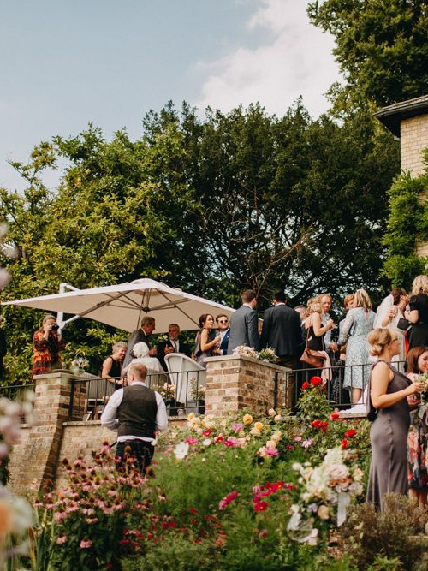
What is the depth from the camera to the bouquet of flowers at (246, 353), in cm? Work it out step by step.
Edge pixels: (232, 351), (258, 355)
Actual size across the view ≈ 36.3 cm
Apparent size = √((258 − 232)² + (355 − 351)²) = 26 px
Focal length ≈ 760 px
Depth = focal length × actual size / apparent size = 760 × 36.3 / 26 = 1061.1 cm
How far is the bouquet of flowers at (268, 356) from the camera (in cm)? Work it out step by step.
Edge pixels: (257, 355), (277, 355)
Actual size across the view ≈ 28.1 cm
Apparent size = 277 − 257 = 20 px
Depth = focal length × actual size / apparent size = 760 × 28.1 / 20 = 1067.8 cm
